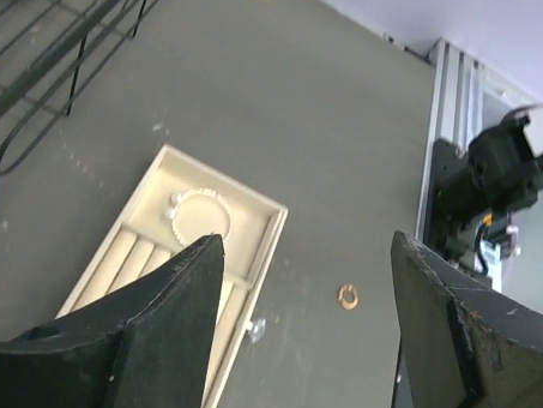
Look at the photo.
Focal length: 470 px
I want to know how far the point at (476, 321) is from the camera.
About 7.8 cm.
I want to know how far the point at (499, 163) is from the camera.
About 46.3 cm.
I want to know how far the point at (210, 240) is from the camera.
About 13.9 cm.
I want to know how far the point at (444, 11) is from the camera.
About 69.6 cm.
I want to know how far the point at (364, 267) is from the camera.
About 49.9 cm.
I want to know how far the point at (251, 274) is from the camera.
About 43.3 cm.
